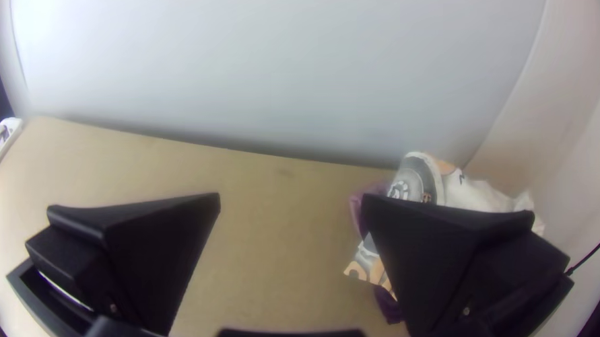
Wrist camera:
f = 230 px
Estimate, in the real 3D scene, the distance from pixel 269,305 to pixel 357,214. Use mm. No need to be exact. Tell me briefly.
roughly 207 mm
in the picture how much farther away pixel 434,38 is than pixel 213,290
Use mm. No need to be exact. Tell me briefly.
89 mm.
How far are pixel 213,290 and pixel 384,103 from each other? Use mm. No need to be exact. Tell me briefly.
495 mm
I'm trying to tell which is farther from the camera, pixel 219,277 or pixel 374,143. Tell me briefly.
Pixel 374,143, I'd say.
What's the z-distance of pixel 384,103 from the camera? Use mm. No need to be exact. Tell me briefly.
Somewhere near 489 mm.
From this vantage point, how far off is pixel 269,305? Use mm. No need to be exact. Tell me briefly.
Roughly 274 mm from the viewpoint.
